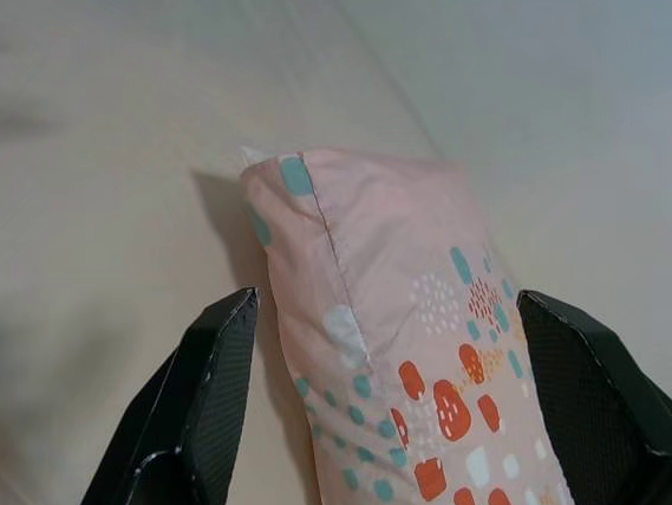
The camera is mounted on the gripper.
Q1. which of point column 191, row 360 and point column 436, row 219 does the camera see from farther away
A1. It's point column 436, row 219.

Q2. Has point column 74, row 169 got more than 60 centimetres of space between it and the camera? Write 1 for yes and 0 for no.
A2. 0

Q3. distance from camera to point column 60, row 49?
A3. 46.4 centimetres, roughly.

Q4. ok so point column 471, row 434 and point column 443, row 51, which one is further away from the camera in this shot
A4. Point column 443, row 51 is the more distant one.

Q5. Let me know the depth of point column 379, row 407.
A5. The camera is 35.9 centimetres from point column 379, row 407.

